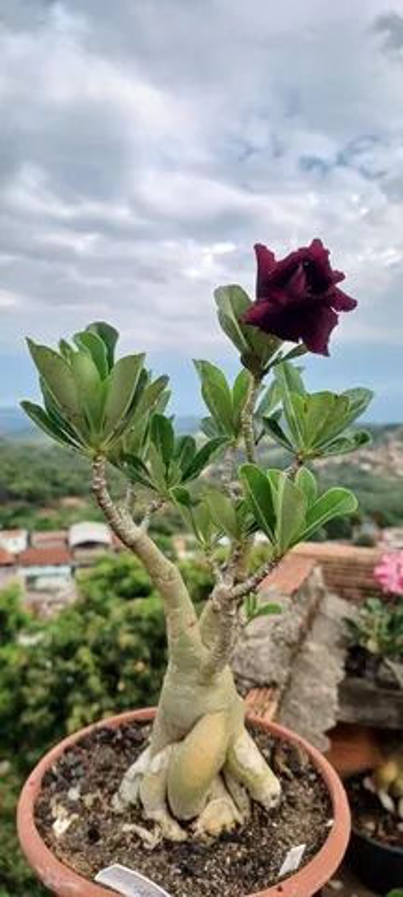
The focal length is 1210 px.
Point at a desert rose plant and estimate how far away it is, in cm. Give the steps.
Location: (213, 509)
Edge pixels: (180, 840), (258, 245)
Size in pixels = sqrt((258 - 180)^2 + (840 - 245)^2) = 600 px
Physical size ≈ 42.4 cm
Depth = focal length * physical size / size in pixels = 1210 * 42.4 / 600 = 85.5 cm
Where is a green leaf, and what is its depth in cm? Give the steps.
Location: (58, 382)
Edge pixels: (32, 341), (84, 432)
Size in pixels = sqrt((84 - 32)^2 + (432 - 341)^2) = 105 px
Physical size ≈ 6.6 cm
Depth = focal length * physical size / size in pixels = 1210 * 6.6 / 105 = 76.1 cm
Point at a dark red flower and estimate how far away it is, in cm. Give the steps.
Location: (299, 296)
Edge pixels: (260, 243), (327, 354)
Size in pixels = sqrt((327 - 260)^2 + (354 - 243)^2) = 130 px
Physical size ≈ 8.3 cm
Depth = focal length * physical size / size in pixels = 1210 * 8.3 / 130 = 77.3 cm
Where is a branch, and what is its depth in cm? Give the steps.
Location: (155, 570)
Edge pixels: (94, 460), (200, 654)
Size in pixels = sqrt((200 - 94)^2 + (654 - 460)^2) = 221 px
Physical size ≈ 16.6 cm
Depth = focal length * physical size / size in pixels = 1210 * 16.6 / 221 = 90.9 cm
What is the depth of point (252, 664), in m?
1.226
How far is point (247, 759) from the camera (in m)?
0.919
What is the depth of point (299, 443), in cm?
83.9
